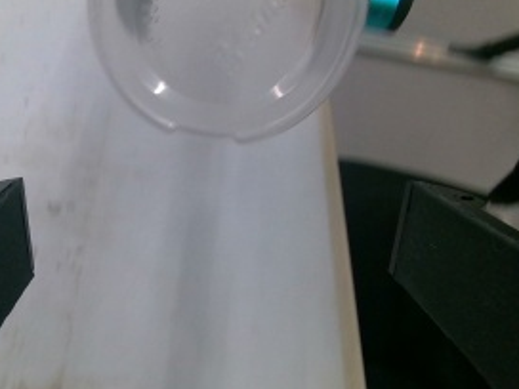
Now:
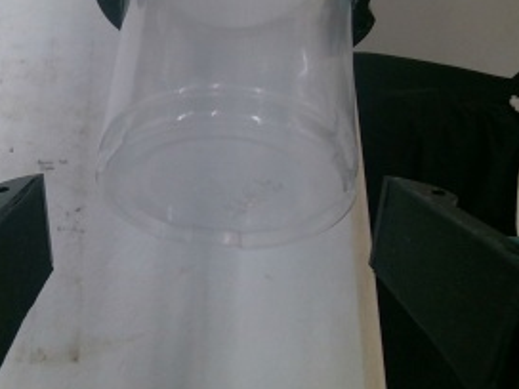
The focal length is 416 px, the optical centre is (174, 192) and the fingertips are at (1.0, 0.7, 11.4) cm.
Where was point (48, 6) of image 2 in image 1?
[75, 79]
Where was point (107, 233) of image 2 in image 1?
[104, 272]
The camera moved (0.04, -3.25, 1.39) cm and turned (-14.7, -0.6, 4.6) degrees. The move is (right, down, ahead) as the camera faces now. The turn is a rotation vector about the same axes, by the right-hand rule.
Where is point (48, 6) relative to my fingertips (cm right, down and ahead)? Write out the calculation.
Same point in image 1: (75, 79)
Lens distortion: small
With the camera's turn undone = (75, 79) rotated by (14.7, 0.6, -4.6) degrees = (55, -37)
Parallax in y = -37 - 6 = -43 px
Pixels from centre = -37 - 192 = -229 px
Depth = (focal length * move down - pixels from centre * move ahead) / parallax = (416 * (-3.25) - (-229) * 1.39) / (-43) = (-1352 - (-318.31)) / (-43) = -1033.69 / (-43) = 24.0 cm
Right of the camera = (x - centre x) * depth / focal length = (48 - 174) * 24.0 / 416 = -7.3 cm
Down from the camera = (y - centre y) * depth / focal length = (6 - 192) * 24.0 / 416 = -10.7 cm
From the fingertips = (right, down, depth) - fingertips = (-7.3, -10.7, 24.0) - (1.0, 0.7, 11.4) = (-8.3, -11.4, 12.6) cm
Would the fingertips close on that exact spot? no
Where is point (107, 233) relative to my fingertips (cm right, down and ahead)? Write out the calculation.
Same point in image 1: (104, 272)
Lens distortion: small
With the camera's turn undone = (104, 272) rotated by (14.7, 0.6, -4.6) degrees = (112, 169)
Parallax in y = 169 - 233 = -64 px
Pixels from centre = 169 - 192 = -23 px
Depth = (focal length * move down - pixels from centre * move ahead) / parallax = (416 * (-3.25) - (-23) * 1.39) / (-64) = (-1352 - (-31.97)) / (-64) = -1320.03 / (-64) = 20.6 cm
Right of the camera = (x - centre x) * depth / focal length = (107 - 174) * 20.6 / 416 = -3.3 cm
Down from the camera = (y - centre y) * depth / focal length = (233 - 192) * 20.6 / 416 = 2.0 cm
From the fingertips = (right, down, depth) - fingertips = (-3.3, 2.0, 20.6) - (1.0, 0.7, 11.4) = (-4.3, 1.3, 9.2) cm
Would the fingertips close on that exact spot? no
